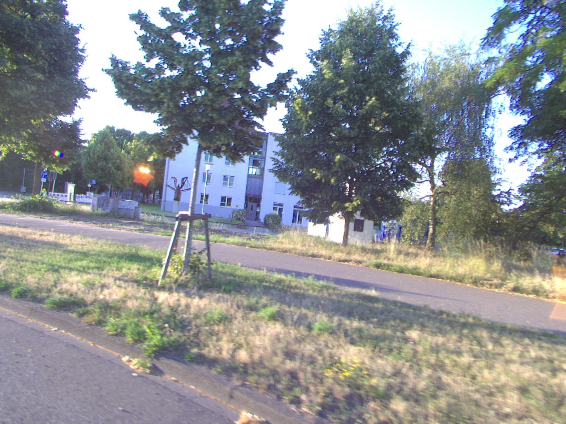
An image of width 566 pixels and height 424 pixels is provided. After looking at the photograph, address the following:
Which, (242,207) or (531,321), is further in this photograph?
(242,207)

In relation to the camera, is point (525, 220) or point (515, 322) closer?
point (515, 322)

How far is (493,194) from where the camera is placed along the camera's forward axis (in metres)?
18.9

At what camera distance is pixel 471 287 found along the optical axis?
30.3 ft

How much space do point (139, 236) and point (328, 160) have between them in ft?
26.0

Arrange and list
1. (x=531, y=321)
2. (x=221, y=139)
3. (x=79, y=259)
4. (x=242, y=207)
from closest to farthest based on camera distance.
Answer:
(x=221, y=139) → (x=531, y=321) → (x=79, y=259) → (x=242, y=207)

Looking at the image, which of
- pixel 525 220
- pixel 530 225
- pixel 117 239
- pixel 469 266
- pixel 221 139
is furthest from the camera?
pixel 530 225

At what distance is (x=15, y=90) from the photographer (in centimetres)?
985

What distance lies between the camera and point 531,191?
18.5m

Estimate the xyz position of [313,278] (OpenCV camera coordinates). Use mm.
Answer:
(777, 1587, 8550)

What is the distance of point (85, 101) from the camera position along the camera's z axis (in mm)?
11482

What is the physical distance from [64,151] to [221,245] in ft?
44.0

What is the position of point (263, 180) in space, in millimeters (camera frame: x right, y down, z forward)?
(-2685, -4205, 48838)

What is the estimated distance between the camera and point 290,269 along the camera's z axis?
9580mm

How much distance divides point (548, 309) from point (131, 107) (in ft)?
30.7

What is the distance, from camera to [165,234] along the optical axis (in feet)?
49.4

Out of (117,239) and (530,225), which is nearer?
(117,239)

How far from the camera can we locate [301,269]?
9762mm

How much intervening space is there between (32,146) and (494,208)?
26.0 metres

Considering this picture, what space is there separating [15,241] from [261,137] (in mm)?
7578

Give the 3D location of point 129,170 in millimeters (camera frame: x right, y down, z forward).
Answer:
(-28688, -7465, 67245)

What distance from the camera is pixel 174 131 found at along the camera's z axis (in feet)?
19.8

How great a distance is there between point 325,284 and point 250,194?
4170cm
